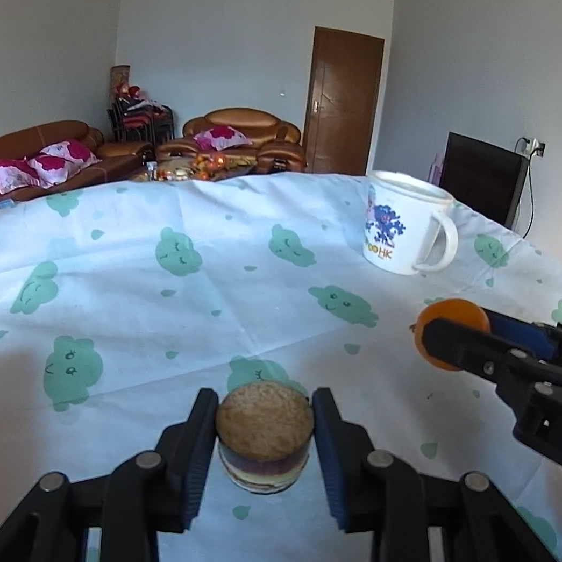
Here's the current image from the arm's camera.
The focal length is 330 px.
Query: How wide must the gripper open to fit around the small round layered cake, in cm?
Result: 3.0cm
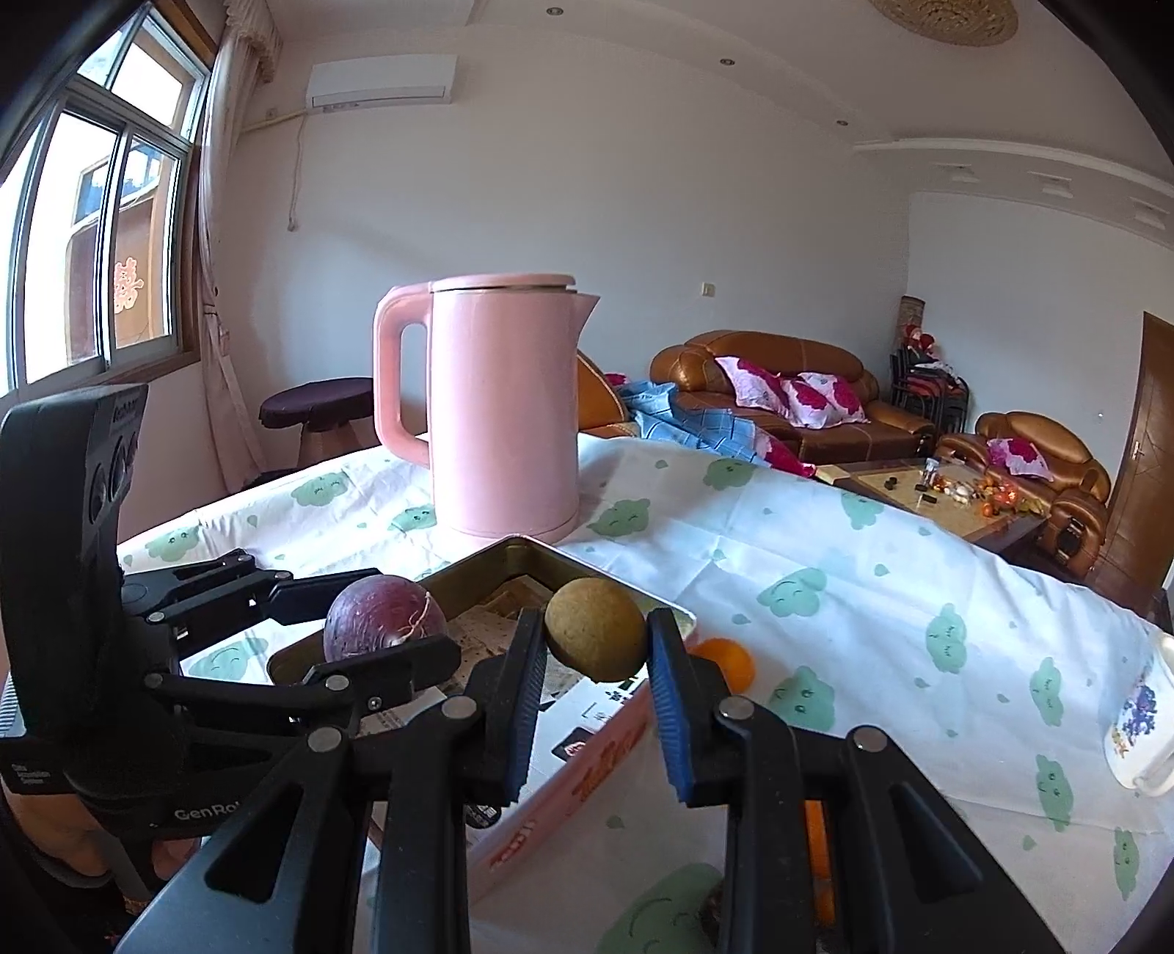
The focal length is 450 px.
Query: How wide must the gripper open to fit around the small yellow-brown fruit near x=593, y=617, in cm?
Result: 2.4cm
